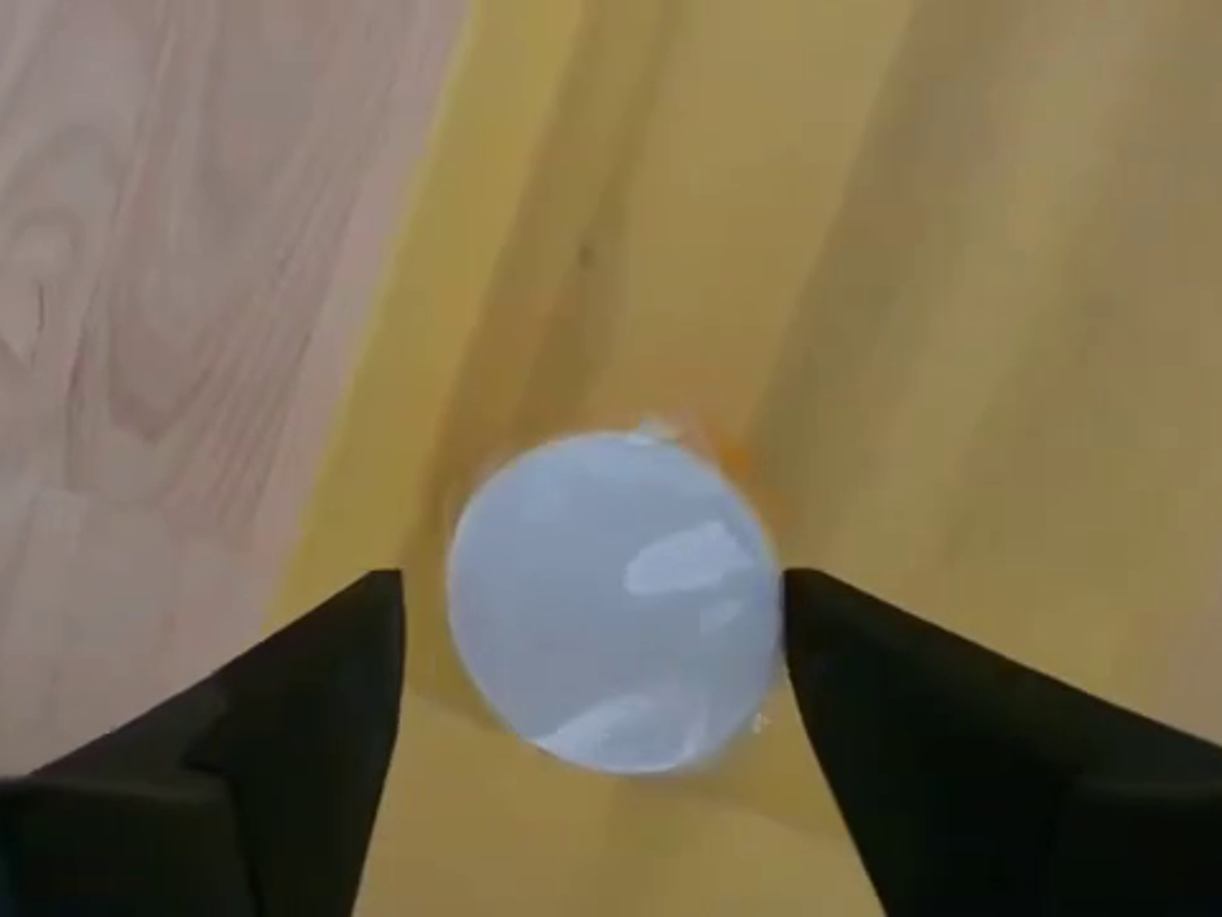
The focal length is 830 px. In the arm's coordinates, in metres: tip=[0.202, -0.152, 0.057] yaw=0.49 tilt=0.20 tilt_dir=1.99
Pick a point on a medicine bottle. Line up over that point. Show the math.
Medicine bottle: pixel (612, 599)
Going straight down, the gripper lands at: (600, 610)
Offset right in the image ≈ 0.001 m
Offset up in the image ≈ 0.005 m
Image right, in the arm's axes = (cos(yaw), sin(yaw)) = (cos(0.49), sin(0.49)) = (0.882, 0.471)
Image up, in the arm's axes = (-sin(yaw), cos(yaw)) = (-0.471, 0.882)
Move = offset right × image right + offset up × image up = 0.001 × (0.882, 0.471) + 0.005 × (-0.471, 0.882) = (-0.001, 0.005) m
New position = tip + move = (0.202, -0.152) + (-0.001, 0.005) = (0.201, -0.147) m
Distance to move = √((-0.001)² + 0.005²) = 0.005 m
Lined up before moving (within 0.02 m)? 0.005 < 0.02, so yes
